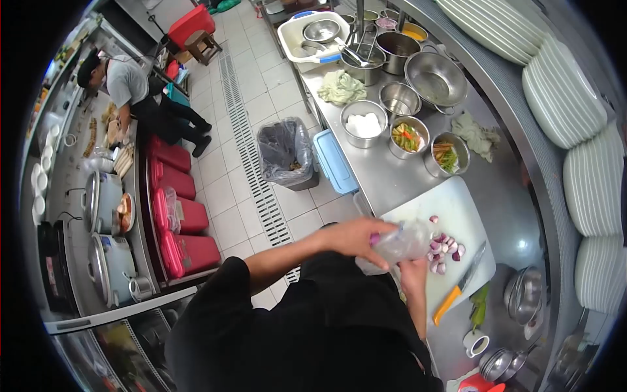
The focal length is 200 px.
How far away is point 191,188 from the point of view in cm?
154.6

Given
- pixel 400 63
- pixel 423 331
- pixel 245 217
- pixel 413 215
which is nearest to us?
pixel 423 331

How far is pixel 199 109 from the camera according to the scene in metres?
1.762

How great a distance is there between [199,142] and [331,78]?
1.605m

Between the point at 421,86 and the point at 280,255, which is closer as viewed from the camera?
the point at 280,255

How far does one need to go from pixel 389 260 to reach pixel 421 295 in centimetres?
10.7

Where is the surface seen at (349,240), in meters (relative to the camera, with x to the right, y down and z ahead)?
(0.035, 0.069, 0.348)

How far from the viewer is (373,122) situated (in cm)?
62.0

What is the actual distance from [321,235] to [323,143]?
0.802m

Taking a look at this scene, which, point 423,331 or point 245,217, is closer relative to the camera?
point 423,331

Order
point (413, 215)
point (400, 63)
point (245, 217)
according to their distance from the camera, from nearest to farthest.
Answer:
1. point (413, 215)
2. point (400, 63)
3. point (245, 217)

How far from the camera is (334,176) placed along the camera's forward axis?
3.474ft

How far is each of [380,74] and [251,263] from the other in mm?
742

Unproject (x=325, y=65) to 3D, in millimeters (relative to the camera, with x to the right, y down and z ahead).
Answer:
(-16, -545, 683)

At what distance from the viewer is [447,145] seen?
572mm

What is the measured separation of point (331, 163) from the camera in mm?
1063

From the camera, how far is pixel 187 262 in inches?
41.39

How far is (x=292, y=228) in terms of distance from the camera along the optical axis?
1486 millimetres

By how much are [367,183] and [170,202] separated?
4.153 feet

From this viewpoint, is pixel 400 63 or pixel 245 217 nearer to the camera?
pixel 400 63

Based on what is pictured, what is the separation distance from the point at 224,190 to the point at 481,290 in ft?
6.098

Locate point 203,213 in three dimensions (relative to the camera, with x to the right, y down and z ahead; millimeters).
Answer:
(-1104, 109, 1527)

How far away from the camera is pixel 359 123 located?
0.623 m
